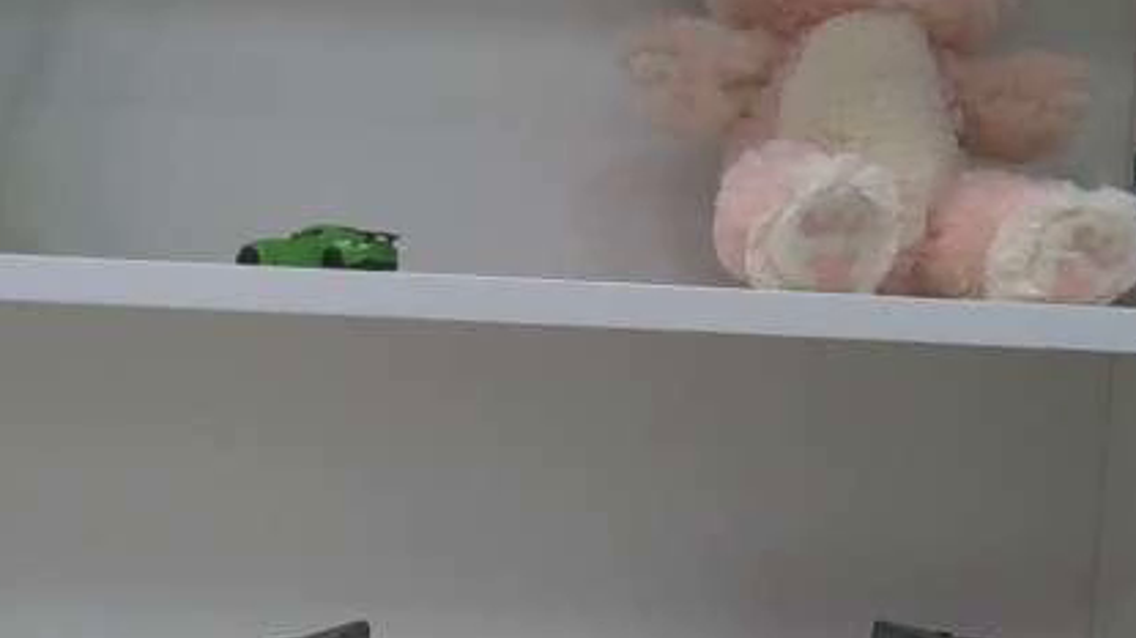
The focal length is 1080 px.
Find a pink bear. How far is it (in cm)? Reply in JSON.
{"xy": [852, 99], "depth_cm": 54.3}
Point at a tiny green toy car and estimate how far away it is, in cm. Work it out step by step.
Position in the image: (324, 245)
Endpoints: (248, 243), (396, 249)
Span in the image = √((396 − 248)² + (249 − 243)²) = 148 px
True span ≈ 7.3 cm
Depth = focal length × true span / span in the image = 1080 × 7.3 / 148 = 53.3 cm
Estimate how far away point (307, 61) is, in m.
0.653
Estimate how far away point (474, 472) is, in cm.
67.6
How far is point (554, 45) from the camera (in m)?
0.658
